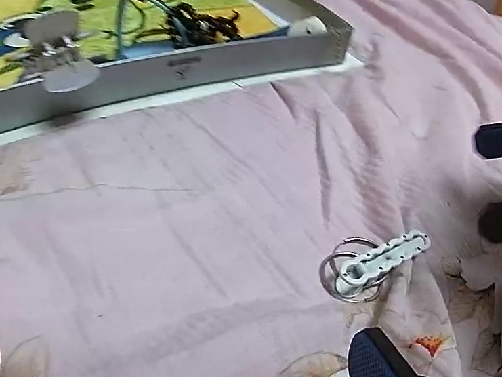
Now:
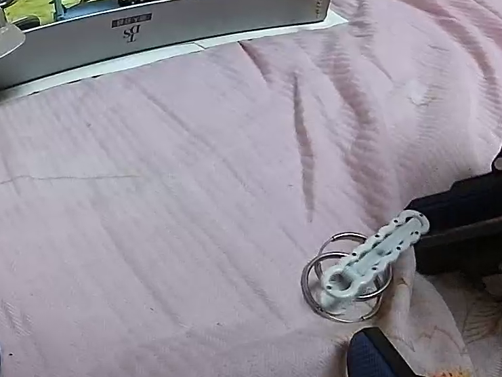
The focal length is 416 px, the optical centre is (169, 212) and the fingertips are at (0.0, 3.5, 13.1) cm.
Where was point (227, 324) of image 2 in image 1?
[263, 299]
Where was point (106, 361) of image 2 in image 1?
[172, 320]
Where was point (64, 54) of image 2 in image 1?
[127, 87]
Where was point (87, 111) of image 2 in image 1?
[149, 136]
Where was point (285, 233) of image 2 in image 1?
[308, 235]
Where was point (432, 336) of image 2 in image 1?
[422, 316]
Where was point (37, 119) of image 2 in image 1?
[108, 140]
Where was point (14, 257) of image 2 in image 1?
[100, 244]
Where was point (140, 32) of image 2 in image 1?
[190, 71]
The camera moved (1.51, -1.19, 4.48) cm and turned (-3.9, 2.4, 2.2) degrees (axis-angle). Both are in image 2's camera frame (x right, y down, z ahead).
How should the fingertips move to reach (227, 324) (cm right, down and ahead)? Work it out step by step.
Same point in image 1: (263, 299)
Lens distortion: small
Corrected for the turn = (263, 299) rotated by (3.9, -2.4, -2.2) degrees = (247, 266)
Parallax in y = 266 - 324 = -58 px
Pixels from centre = 266 - 212 = 54 px
Depth = (focal length · move down - pixels from centre · move ahead) / parallax = (416 · (-1.19) - 54 · 4.48) / (-58) = (-495.04 - 241.92) / (-58) = -736.96 / (-58) = 12.7 cm
Right of the camera = (x - centre x) · depth / focal length = (227 - 169) · 12.7 / 416 = 1.8 cm
Down from the camera = (y - centre y) · depth / focal length = (324 - 212) · 12.7 / 416 = 3.4 cm
Offset = (right, down, depth) - fingertips = (1.8, 3.4, 12.7) - (0.0, 3.5, 13.1) = (1.8, -0.1, -0.4) cm
Between the fingers? yes
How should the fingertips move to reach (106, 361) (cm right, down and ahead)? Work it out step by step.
Same point in image 1: (172, 320)
Lens distortion: small
Corrected for the turn = (172, 320) rotated by (3.9, -2.4, -2.2) degrees = (158, 290)
Parallax in y = 290 - 361 = -71 px
Pixels from centre = 290 - 212 = 78 px
Depth = (focal length · move down - pixels from centre · move ahead) / parallax = (416 · (-1.19) - 78 · 4.48) / (-71) = (-495.04 - 349.44) / (-71) = -844.48 / (-71) = 11.9 cm
Right of the camera ≈ -1.9 cm
Down from the camera ≈ 4.5 cm
Offset = (right, down, depth) - fingertips = (-1.9, 4.5, 11.9) - (0.0, 3.5, 13.1) = (-1.9, 1.0, -1.2) cm
Between the fingers? yes
